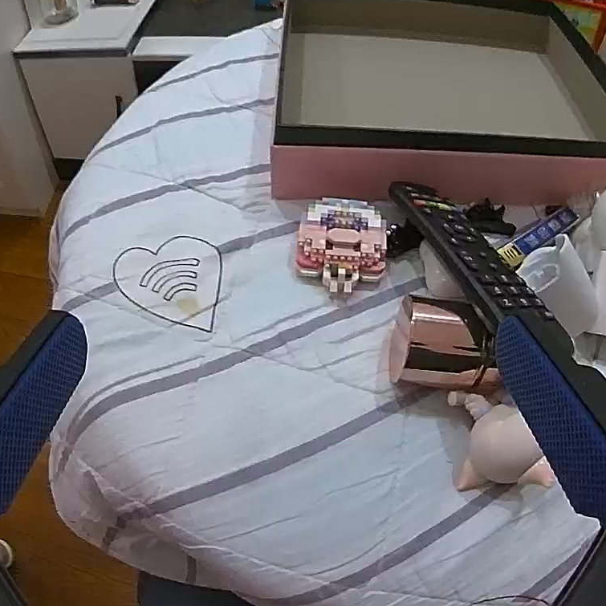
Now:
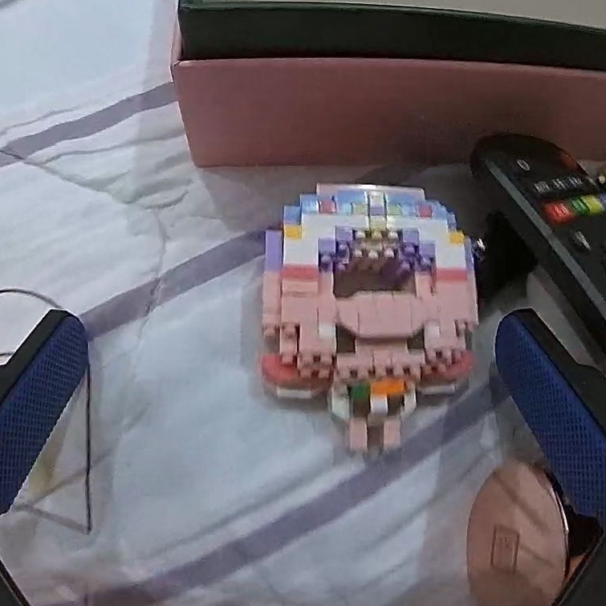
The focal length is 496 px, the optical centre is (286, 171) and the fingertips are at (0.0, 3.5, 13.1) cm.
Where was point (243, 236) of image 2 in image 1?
[292, 222]
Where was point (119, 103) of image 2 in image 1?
[238, 170]
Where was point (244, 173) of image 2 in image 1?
[296, 201]
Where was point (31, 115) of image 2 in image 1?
[195, 171]
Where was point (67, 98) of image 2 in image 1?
[213, 165]
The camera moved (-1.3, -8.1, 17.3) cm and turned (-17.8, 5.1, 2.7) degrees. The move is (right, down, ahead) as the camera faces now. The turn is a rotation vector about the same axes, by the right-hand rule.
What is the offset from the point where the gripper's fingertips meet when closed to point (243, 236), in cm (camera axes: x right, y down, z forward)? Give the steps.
Match in image 1: (292, 222)
Lens distortion: small
Without the rotation = (292, 222) rotated by (17.8, -5.1, -2.7) degrees = (246, 67)
Shift in y = 67 - 236 = -169 px
Pixels from centre = 67 - 171 = -104 px
Depth = (focal length × move down - pixels from centre × move ahead) / shift = (496 × (-8.1) - (-104) × 17.3) / (-169) = (-4017.6 - (-1799.2)) / (-169) = -2218.4 / (-169) = 13.1 cm
Right of the camera = (x - centre x) × depth / focal length = (243 - 286) × 13.1 / 496 = -1.1 cm
Down from the camera = (y - centre y) × depth / focal length = (236 - 171) × 13.1 / 496 = 1.7 cm
Offset = (right, down, depth) - fingertips = (-1.1, 1.7, 13.1) - (0.0, 3.5, 13.1) = (-1.1, -1.8, 0.0) cm
Would the fingertips close on that exact spot? maybe
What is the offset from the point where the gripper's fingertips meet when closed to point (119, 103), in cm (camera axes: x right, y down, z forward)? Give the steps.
Match in image 1: (238, 170)
Lens distortion: small
Without the rotation = (238, 170) rotated by (17.8, -5.1, -2.7) degrees = (185, 13)
Shift in y = 13 - 103 = -90 px
Pixels from centre = 13 - 171 = -158 px
Depth = (focal length × move down - pixels from centre × move ahead) / shift = (496 × (-8.1) - (-158) × 17.3) / (-90) = (-4017.6 - (-2733.4)) / (-90) = -1284.2 / (-90) = 14.3 cm
Right of the camera ≈ -5.1 cm
Down from the camera ≈ -2.1 cm
Offset = (right, down, depth) - fingertips = (-5.1, -2.1, 14.3) - (0.0, 3.5, 13.1) = (-5.1, -5.6, 1.2) cm
Would the fingertips close on that exact spot? no
